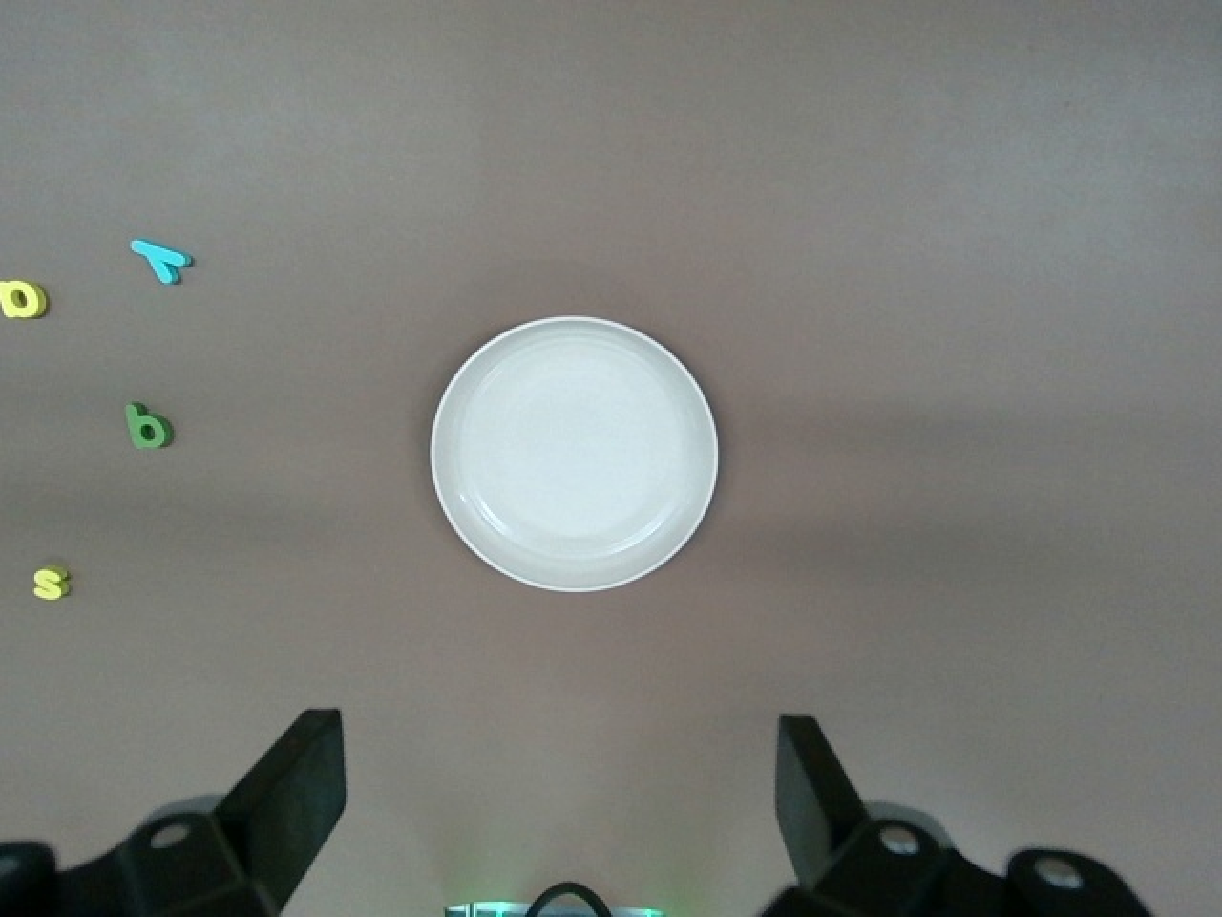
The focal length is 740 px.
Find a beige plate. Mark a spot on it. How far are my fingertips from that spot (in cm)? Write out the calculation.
Where the fingertips would meet: pixel (567, 730), depth ≈ 16.4 cm
Beige plate: pixel (575, 453), depth ≈ 52.9 cm
Ahead = object depth - fingertip depth = 52.9 - 16.4 = 36.5 cm
Right of the fingertips ≈ -1.8 cm
Down from the fingertips ≈ -6.5 cm
Straight-line distance = sqrt(ahead^2 + right^2 + down^2) = sqrt(36.5^2 + (-1.8)^2 + (-6.5)^2) = 37.1 cm
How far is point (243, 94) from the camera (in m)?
0.46
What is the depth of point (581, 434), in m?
0.53
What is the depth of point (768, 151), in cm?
47.7
